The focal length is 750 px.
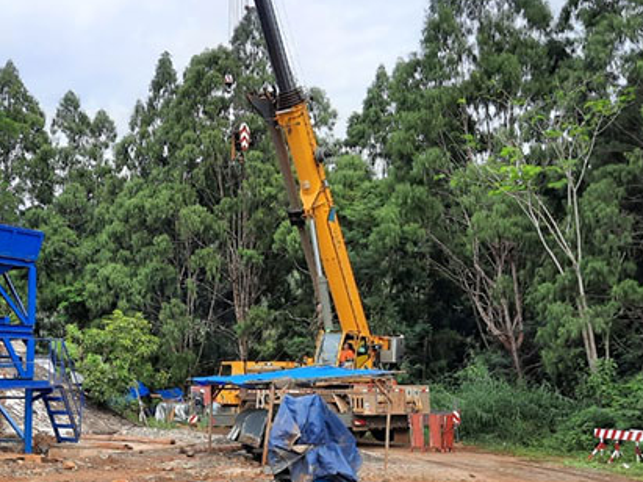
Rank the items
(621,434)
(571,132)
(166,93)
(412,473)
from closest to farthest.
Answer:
(412,473) → (621,434) → (571,132) → (166,93)

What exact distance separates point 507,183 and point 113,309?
1851 centimetres

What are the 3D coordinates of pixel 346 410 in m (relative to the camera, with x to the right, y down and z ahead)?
(0.55, 3.98, 17.74)

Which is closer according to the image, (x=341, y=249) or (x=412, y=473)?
(x=412, y=473)

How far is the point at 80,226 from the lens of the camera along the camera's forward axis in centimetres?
3918

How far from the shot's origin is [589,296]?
23215 millimetres

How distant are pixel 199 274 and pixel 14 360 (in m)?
16.4

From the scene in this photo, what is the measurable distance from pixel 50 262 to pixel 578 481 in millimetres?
28269

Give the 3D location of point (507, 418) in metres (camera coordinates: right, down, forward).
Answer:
(5.38, 5.27, 23.14)

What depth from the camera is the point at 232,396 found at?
21869 mm

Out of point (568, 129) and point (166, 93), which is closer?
point (568, 129)

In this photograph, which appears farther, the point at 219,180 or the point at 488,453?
the point at 219,180

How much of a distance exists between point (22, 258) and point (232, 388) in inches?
317

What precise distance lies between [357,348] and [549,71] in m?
13.2

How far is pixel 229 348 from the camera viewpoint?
107 ft

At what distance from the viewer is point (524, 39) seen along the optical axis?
27350 mm

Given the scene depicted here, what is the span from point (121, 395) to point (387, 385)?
12680mm

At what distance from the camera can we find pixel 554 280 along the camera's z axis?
932 inches

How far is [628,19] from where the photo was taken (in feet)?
80.6

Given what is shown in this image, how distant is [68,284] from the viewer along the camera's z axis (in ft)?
119

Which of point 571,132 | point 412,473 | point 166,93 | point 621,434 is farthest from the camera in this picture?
point 166,93

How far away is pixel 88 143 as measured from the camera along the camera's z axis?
42.9m

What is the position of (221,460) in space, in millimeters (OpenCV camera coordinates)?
(-2143, 4714, 15796)
